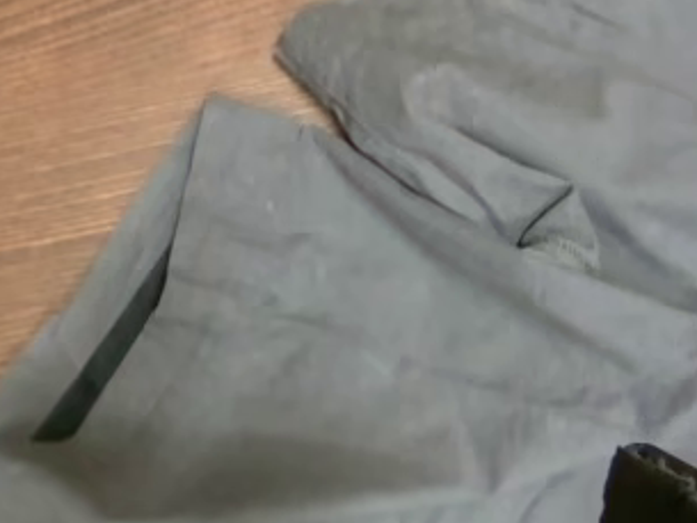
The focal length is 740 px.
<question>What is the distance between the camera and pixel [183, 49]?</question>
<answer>Approx. 41.4 centimeters.</answer>
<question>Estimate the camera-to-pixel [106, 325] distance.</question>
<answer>Approx. 39.0 centimeters.</answer>
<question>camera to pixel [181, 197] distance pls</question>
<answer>Approx. 40.4 centimeters.</answer>
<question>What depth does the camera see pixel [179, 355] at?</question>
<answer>Approx. 39.2 centimeters.</answer>
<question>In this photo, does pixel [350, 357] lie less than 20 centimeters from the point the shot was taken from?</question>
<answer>No.</answer>
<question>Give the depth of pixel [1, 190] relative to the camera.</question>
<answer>Approx. 39.2 centimeters.</answer>
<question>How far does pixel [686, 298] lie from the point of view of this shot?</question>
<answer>Approx. 41.7 centimeters.</answer>
